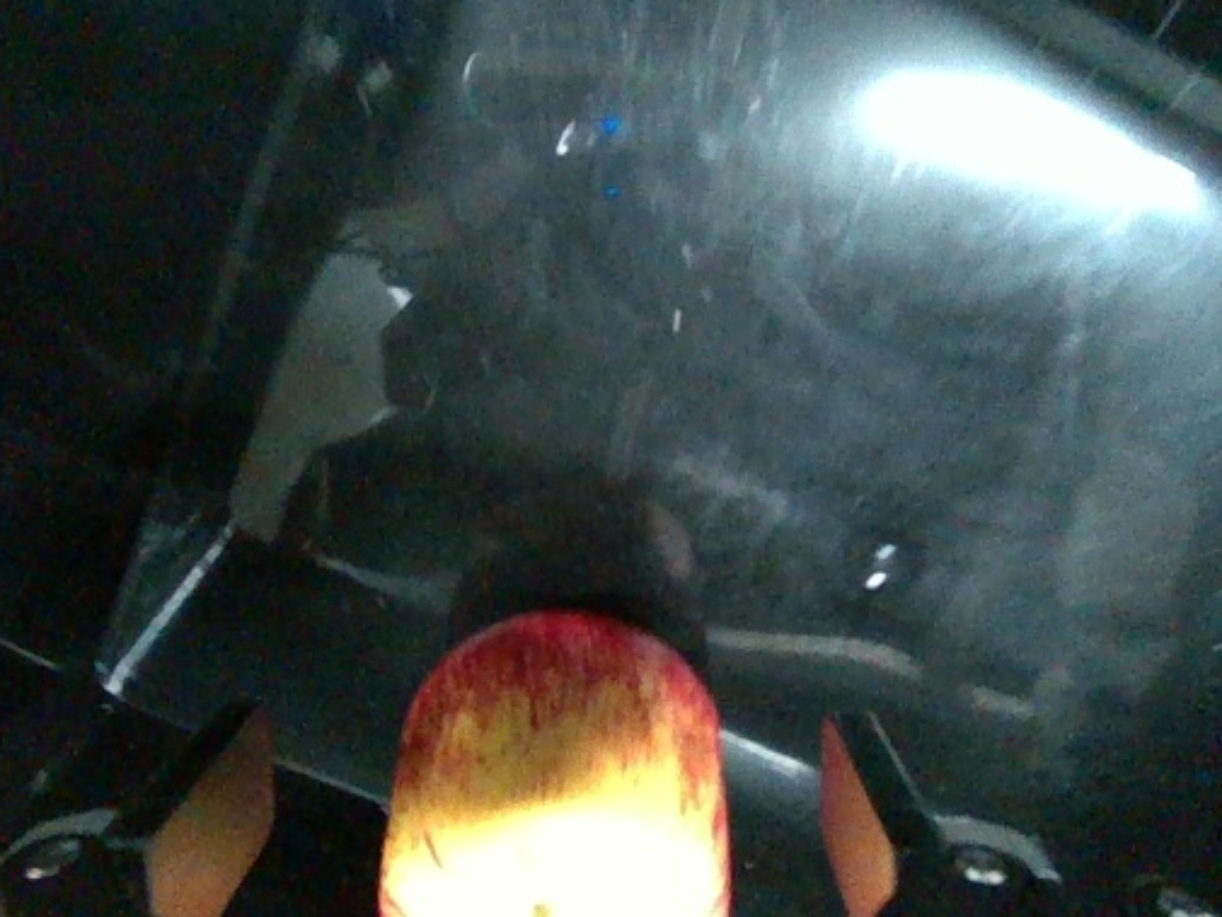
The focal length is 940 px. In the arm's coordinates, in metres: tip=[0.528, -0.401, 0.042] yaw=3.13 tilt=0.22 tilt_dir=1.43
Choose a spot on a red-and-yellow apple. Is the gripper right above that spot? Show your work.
Red-and-yellow apple: pixel (555, 804)
Going straight down, the gripper lands at: (546, 759)
Gap right in the picture ≈ 0.003 m
Gap up in the picture ≈ 0.000 m
Picture right, in the arm's axes = (cos(yaw), sin(yaw)) = (cos(3.13), sin(3.13)) = (-1.000, 0.012)
Picture up, in the arm's axes = (-sin(yaw), cos(yaw)) = (-0.012, -1.000)
Move = gap right × picture right + gap up × picture up = 0.003 × (-1.000, 0.012) + 0.000 × (-0.012, -1.000) = (-0.003, 0.000) m
Target = tip + move = (0.528, -0.401) + (-0.003, 0.000) = (0.525, -0.401) m
Distance to move = √((-0.003)² + 0.000²) = 0.003 m
Lined up (within 0.02 m)? 0.003 < 0.02, so yes
